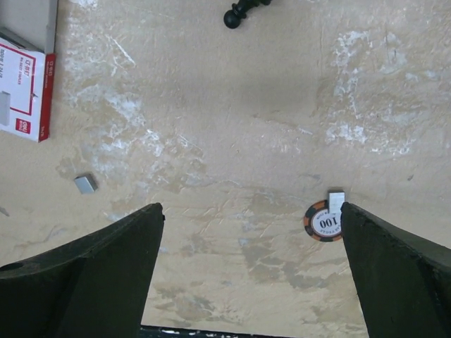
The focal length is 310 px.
The forward distance from the fingertips along the approach axis to the box at pixel (x=22, y=19) is 5.1 inches.
To bring the tool in line with the box at pixel (x=22, y=19), nudge it left.
